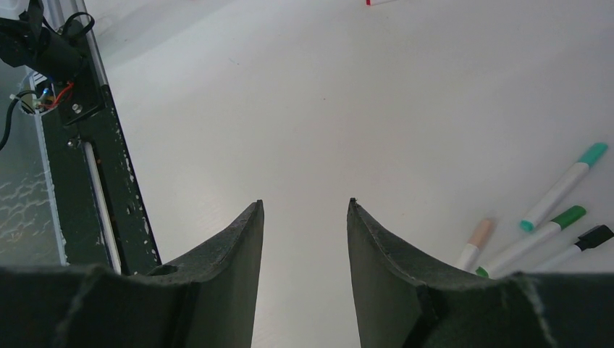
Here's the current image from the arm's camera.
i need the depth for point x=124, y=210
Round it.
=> 42 cm
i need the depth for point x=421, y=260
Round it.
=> 8 cm
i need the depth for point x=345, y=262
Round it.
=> 34 cm
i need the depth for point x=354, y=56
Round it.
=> 42 cm
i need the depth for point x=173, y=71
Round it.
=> 47 cm
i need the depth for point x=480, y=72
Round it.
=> 38 cm
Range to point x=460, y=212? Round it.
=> 33 cm
